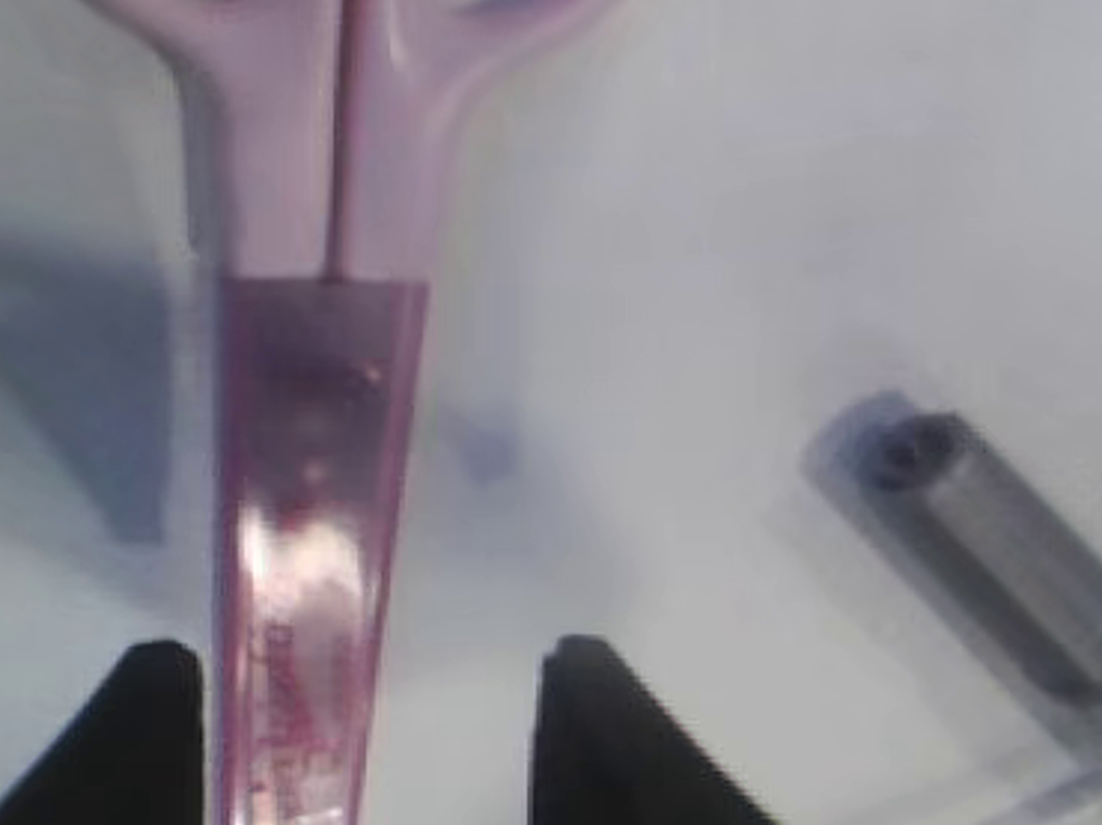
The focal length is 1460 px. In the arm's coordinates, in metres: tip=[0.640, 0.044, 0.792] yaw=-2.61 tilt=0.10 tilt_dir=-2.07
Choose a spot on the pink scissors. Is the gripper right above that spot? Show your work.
Pink scissors: at (338, 75)
Spot straight below the gripper: (351, 617)
Error right in the picture ≈ -0.001 m
Error up in the picture ≈ 0.051 m
Picture right, in the arm's axes = (cos(yaw), sin(yaw)) = (cos(-2.61), sin(-2.61)) = (-0.862, -0.507)
Picture up, in the arm's axes = (-sin(yaw), cos(yaw)) = (0.507, -0.862)
Move = error right · picture right + error up · picture up = -0.001 · (-0.862, -0.507) + 0.051 · (0.507, -0.862) = (0.027, -0.043) m
Goal = tip + move = (0.640, 0.044) + (0.027, -0.043) = (0.667, 0.001) m
Distance to move = √(0.027² + (-0.043)²) = 0.051 m
Lined up (within 0.02 m)? 0.051 ≥ 0.02, so no
